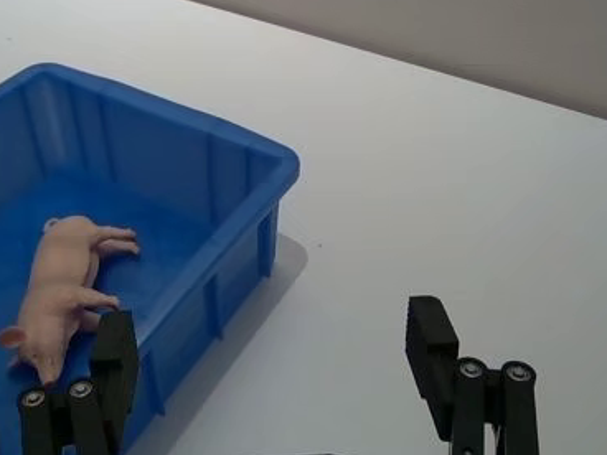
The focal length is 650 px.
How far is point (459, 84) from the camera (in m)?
0.50
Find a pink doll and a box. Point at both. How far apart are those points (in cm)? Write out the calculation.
Pink doll: pixel (66, 281), depth ≈ 31.3 cm
Box: pixel (241, 165), depth ≈ 33.4 cm
Difference in the image plane ≈ 10.1 cm
Depth difference = 33.4 - 31.3 = 2.1 cm
Straight-line distance = sqrt(difference in the image plane^2 + depth difference^2) = sqrt(10.1^2 + 2.1^2) = 10.3 cm
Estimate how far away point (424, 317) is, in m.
0.16
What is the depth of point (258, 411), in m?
0.29
